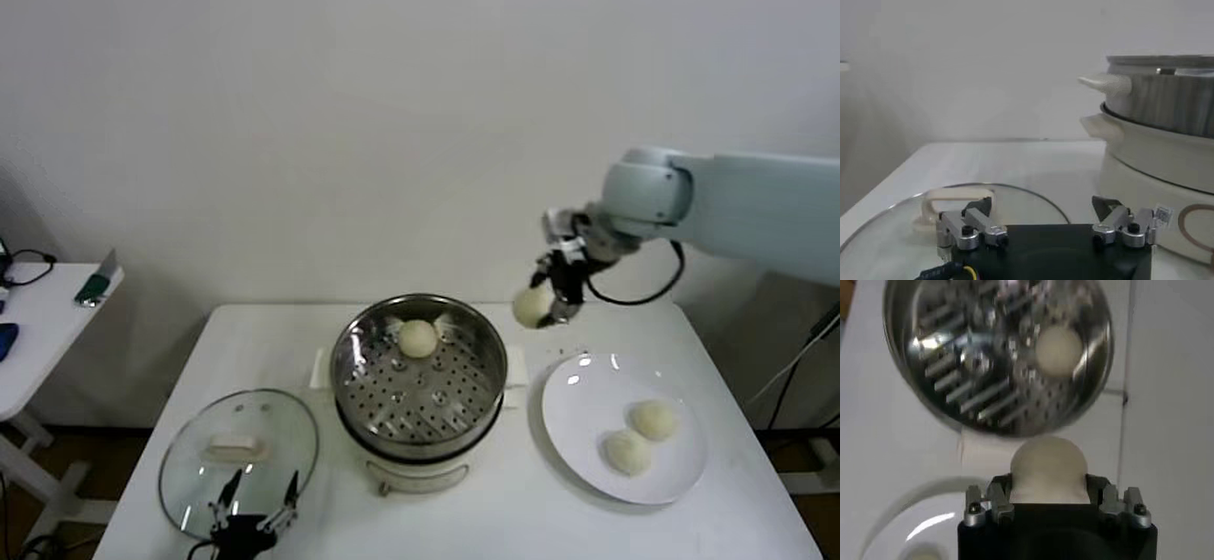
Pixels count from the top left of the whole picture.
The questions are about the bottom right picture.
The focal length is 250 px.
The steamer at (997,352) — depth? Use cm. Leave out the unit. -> 39.7
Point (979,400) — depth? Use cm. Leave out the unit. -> 38.2
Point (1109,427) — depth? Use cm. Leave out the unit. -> 59.5
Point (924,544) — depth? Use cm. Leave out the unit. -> 46.2
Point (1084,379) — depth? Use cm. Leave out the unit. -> 38.3
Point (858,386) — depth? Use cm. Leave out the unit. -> 47.4
